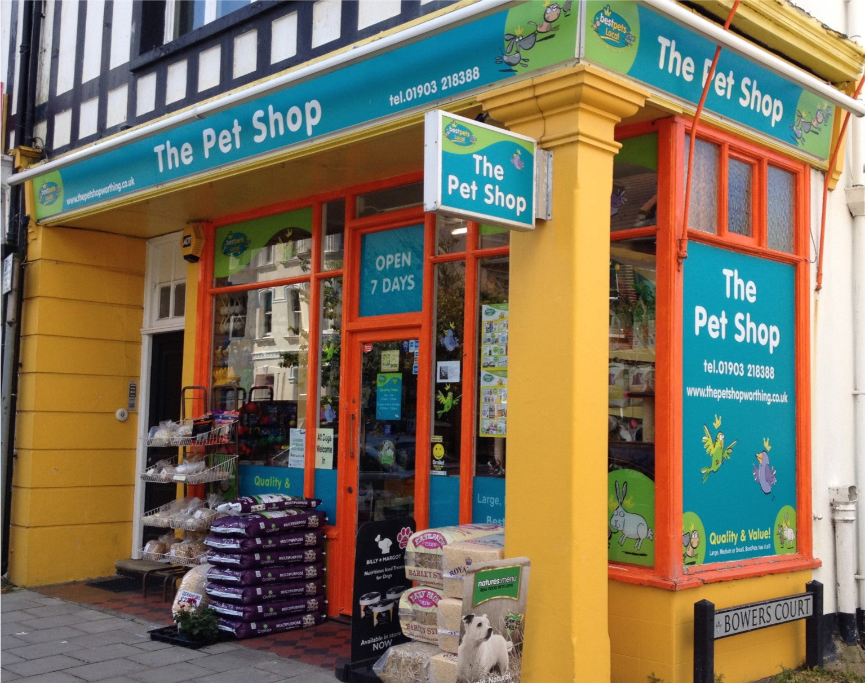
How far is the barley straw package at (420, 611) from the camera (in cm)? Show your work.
Edges: (420, 585), (420, 641)
Physical size ~ 33.4 cm
Size in the image = 641 - 585 = 56 px
Focal length ~ 930 px
Distance = focal length * physical size / size in the image = 930 * 33.4 / 56 = 554.7 cm
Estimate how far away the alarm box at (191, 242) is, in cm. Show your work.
Edges: (192, 222), (192, 263)
Physical size ~ 38.6 cm
Size in the image = 263 - 222 = 41 px
Distance = focal length * physical size / size in the image = 930 * 38.6 / 41 = 875.6 cm
